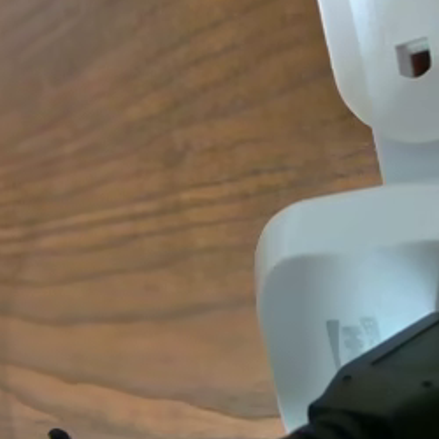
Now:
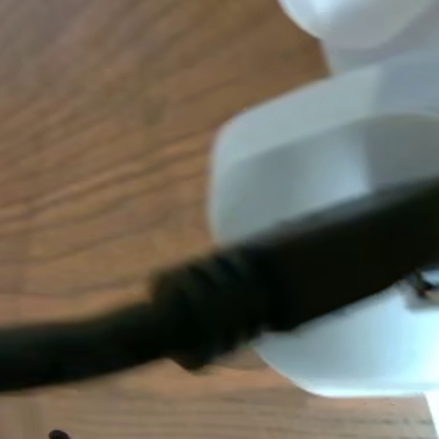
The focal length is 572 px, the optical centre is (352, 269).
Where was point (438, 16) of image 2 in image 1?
out of view
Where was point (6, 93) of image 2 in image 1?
[19, 117]
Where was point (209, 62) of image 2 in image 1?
[240, 116]
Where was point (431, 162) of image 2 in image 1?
out of view
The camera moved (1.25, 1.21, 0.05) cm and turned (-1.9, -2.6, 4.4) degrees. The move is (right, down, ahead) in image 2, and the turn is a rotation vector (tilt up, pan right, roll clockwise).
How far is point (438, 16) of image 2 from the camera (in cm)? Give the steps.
In image 1: out of view, so can't triangulate
Depth by eye ≈ 9.5 cm
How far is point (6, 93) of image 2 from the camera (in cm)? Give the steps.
In image 1: (19, 117)
Lens distortion: too large to triangulate
Depth by eye ≈ 21.5 cm
